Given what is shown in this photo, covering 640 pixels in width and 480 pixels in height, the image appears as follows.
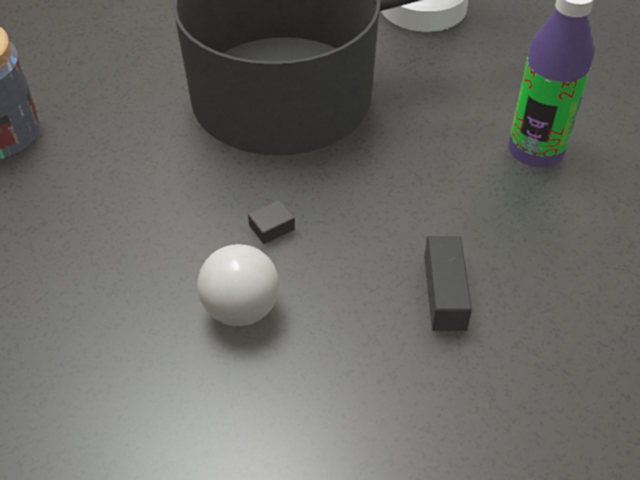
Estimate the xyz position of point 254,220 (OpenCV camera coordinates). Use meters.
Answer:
(-0.059, -0.018, 0.758)

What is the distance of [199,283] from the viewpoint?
67.5 centimetres

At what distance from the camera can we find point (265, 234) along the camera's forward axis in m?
0.753

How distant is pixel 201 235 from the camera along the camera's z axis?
2.525 ft

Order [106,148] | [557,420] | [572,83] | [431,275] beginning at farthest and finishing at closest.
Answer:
1. [106,148]
2. [572,83]
3. [431,275]
4. [557,420]

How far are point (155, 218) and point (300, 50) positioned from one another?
0.929 feet

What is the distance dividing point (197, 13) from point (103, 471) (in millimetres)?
481

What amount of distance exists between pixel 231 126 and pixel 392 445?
1.171ft

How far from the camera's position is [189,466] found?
621 millimetres

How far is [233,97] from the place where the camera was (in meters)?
0.791

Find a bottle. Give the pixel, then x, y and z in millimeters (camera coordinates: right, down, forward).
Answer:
(553,85), at (208, -138, 751)

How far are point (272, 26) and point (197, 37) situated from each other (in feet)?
0.326

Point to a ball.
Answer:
[238,285]

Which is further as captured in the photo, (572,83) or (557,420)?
(572,83)

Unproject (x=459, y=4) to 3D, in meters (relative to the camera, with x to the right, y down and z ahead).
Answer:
(0.159, -0.268, 0.957)

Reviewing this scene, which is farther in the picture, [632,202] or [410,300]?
[632,202]

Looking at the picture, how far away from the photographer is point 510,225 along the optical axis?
776mm

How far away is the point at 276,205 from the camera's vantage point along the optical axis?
0.770m

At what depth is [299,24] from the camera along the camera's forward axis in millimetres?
946
